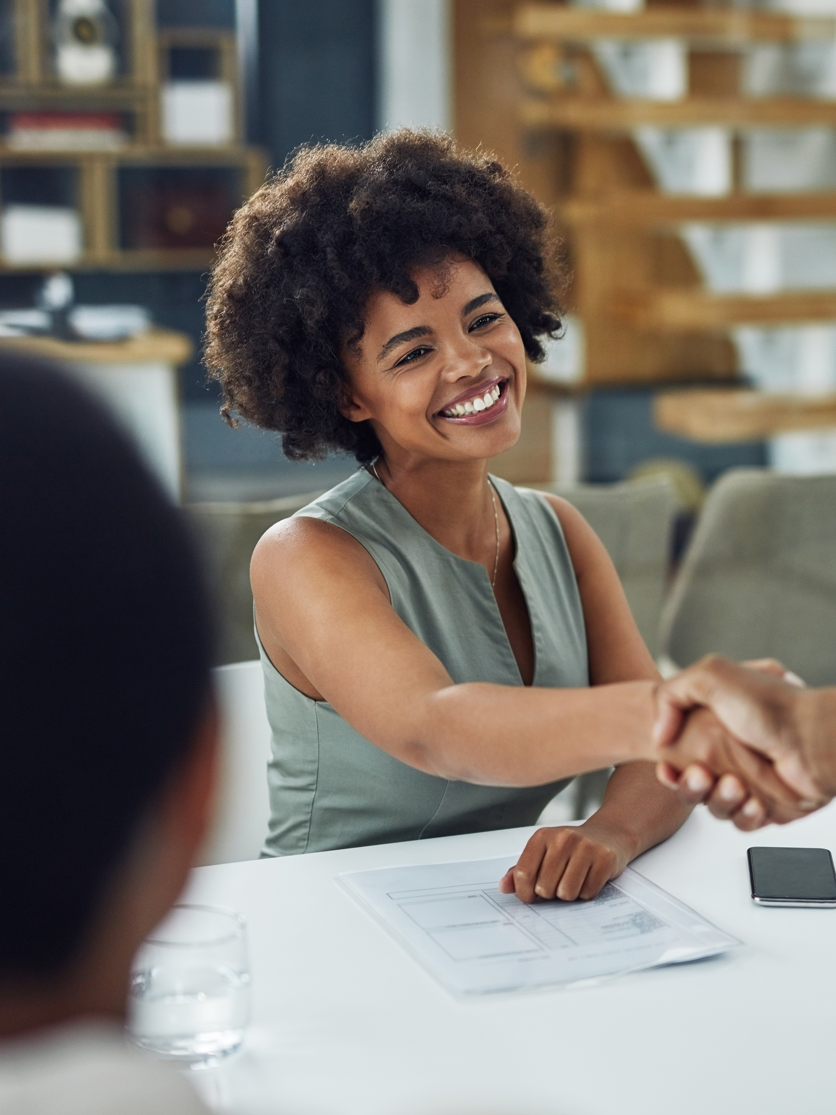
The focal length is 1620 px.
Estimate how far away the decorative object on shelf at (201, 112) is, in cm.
294.5
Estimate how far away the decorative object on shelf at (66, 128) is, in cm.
288.7
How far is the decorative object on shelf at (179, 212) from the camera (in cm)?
292.6
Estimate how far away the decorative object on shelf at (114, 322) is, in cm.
286.3
